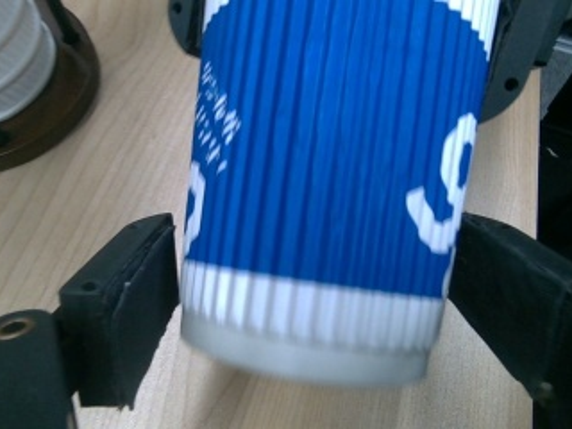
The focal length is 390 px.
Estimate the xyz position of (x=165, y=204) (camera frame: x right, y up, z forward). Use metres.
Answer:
(-0.055, 0.004, 0.175)

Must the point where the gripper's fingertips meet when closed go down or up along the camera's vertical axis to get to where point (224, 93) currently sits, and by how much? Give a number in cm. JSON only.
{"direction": "up", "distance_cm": 2.8}

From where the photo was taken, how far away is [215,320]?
73 mm

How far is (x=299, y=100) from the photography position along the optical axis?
0.062 metres

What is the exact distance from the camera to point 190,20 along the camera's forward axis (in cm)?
11.6

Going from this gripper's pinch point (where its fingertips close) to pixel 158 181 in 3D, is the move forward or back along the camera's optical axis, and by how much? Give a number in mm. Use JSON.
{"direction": "forward", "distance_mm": 65}

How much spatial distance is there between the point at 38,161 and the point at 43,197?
0.019m

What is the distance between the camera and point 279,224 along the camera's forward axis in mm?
64

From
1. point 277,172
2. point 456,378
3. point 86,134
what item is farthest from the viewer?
point 86,134

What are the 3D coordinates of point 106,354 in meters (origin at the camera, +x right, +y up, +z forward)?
(-0.030, -0.023, 0.063)

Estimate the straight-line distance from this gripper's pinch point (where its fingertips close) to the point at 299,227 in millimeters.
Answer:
48

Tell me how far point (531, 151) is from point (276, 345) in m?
0.196

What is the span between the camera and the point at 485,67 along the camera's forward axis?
0.072 meters

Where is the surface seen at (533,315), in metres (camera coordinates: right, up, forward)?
(0.042, -0.017, 0.066)

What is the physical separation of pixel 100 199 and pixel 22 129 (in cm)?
4.7

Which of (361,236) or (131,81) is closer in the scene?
(361,236)

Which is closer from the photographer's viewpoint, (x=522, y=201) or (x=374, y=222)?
(x=374, y=222)

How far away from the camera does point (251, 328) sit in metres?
0.069

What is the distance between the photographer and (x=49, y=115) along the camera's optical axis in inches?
6.91

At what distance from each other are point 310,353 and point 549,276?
4.1 centimetres

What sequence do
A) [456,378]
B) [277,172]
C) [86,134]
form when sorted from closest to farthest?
[277,172], [456,378], [86,134]

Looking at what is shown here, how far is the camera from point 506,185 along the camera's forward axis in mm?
195

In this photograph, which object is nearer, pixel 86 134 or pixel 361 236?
pixel 361 236

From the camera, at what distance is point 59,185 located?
0.174 metres

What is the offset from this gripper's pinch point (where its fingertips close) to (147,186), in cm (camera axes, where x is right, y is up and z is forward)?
(-7.0, 2.0, 6.4)

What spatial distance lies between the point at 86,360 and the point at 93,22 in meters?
0.213
